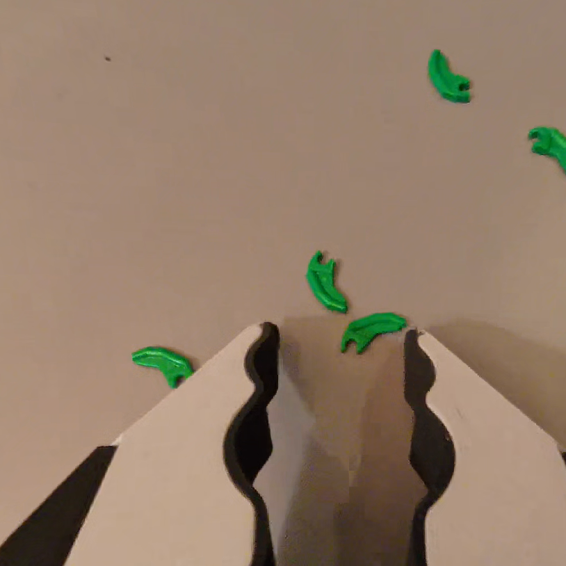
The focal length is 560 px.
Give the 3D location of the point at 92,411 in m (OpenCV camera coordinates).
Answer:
(-0.051, 0.038, 0.158)

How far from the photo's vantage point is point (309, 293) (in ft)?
0.533

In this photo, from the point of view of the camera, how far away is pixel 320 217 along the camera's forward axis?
0.172 meters

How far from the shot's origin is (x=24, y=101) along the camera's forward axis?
8.02 inches

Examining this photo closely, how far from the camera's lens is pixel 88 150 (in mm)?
193

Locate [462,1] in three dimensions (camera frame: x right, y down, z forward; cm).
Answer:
(5.9, -8.6, 19.4)

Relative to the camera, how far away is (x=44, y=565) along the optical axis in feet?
0.237

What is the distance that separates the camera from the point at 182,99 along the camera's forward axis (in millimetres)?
195

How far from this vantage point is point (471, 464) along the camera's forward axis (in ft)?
0.276

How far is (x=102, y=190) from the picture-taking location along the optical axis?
18.6 centimetres

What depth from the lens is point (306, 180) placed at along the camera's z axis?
17.7cm
